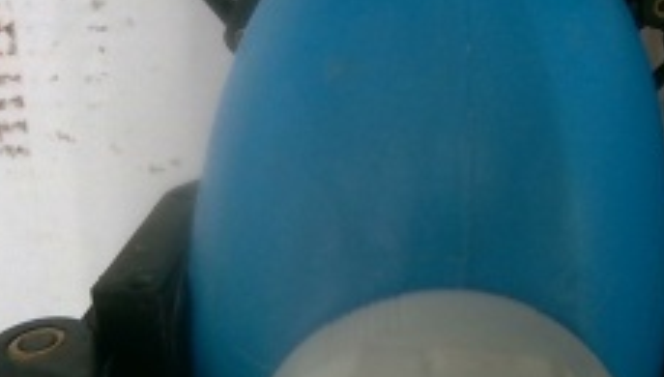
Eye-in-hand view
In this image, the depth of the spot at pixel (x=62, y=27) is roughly 29.0cm.
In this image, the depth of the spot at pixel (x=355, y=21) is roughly 7.3cm.
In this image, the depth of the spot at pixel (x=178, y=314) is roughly 7.7cm.
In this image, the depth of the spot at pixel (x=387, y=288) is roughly 6.8cm.
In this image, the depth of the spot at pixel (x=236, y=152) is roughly 7.7cm.
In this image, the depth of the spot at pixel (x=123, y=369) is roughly 7.5cm.
